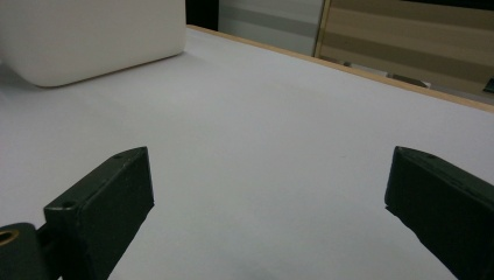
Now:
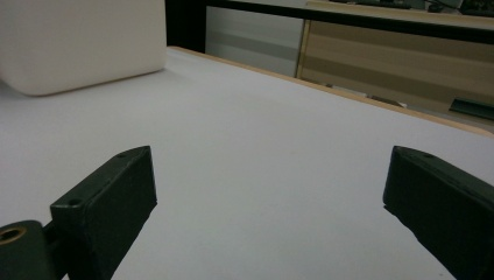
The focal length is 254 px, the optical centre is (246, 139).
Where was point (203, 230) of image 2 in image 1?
[255, 262]
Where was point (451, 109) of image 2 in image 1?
[486, 89]
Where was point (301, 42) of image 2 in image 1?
[321, 17]
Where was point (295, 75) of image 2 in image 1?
[313, 53]
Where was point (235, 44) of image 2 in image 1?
[249, 20]
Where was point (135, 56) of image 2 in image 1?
[153, 39]
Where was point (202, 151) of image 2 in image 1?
[238, 154]
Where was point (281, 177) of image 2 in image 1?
[334, 189]
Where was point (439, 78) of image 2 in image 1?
[474, 56]
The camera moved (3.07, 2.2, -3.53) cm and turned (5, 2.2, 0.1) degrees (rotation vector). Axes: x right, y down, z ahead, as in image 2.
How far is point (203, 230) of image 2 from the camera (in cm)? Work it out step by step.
In image 1: (255, 262)
Lens distortion: small
Corrected for the turn = (255, 262) rotated by (-5, -2.2, -0.1) degrees = (246, 291)
Parallax in y = 291 - 230 = 61 px
Pixels from centre = 291 - 139 = 152 px
Depth = (focal length * move down - pixels from centre * move ahead) / parallax = (254 * 2.2 - 152 * (-3.53)) / 61 = (558.8 - (-536.56)) / 61 = 1095.36 / 61 = 18.0 cm
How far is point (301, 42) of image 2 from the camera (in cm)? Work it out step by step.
In image 1: (321, 17)
Lens distortion: small
Corrected for the turn = (321, 17) rotated by (-5, -2.2, -0.1) degrees = (308, 44)
Parallax in x = 308 - 301 = 7 px, too small to triangulate
Depth ~ 148.4 cm
